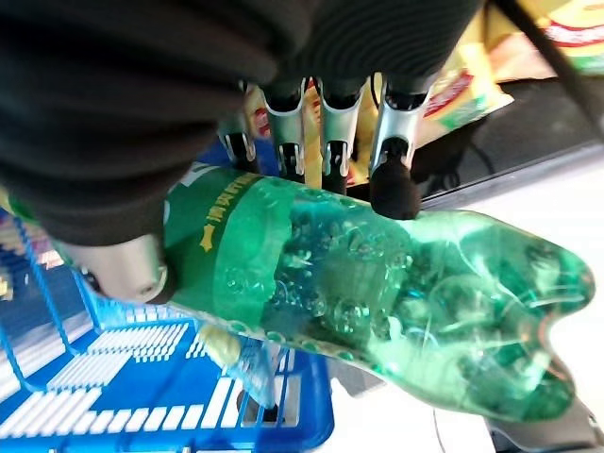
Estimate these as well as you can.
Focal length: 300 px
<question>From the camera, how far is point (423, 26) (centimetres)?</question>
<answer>6cm</answer>
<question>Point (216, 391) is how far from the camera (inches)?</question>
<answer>11in</answer>
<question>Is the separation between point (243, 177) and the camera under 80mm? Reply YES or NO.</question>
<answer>NO</answer>
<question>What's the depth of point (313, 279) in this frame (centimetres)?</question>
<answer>10cm</answer>
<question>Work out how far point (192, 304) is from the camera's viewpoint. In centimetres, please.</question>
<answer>11cm</answer>
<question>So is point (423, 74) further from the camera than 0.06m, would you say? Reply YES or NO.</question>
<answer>YES</answer>
